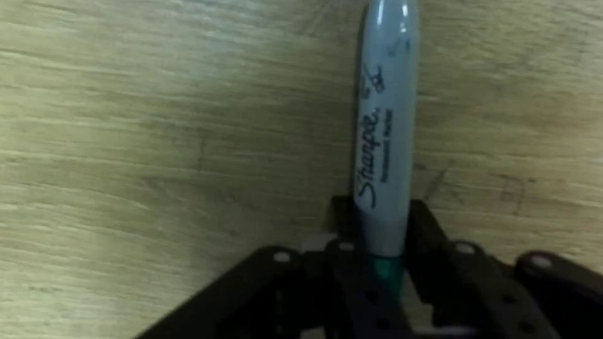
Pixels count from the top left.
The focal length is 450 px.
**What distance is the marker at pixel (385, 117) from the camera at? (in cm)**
14.5 centimeters.

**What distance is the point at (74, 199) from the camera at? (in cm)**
16.5 centimeters.

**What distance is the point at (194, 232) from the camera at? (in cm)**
17.2 centimeters.

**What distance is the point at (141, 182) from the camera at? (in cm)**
16.6 centimeters.

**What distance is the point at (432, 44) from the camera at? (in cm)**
16.2 centimeters.

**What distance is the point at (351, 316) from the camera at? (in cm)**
9.0 centimeters.

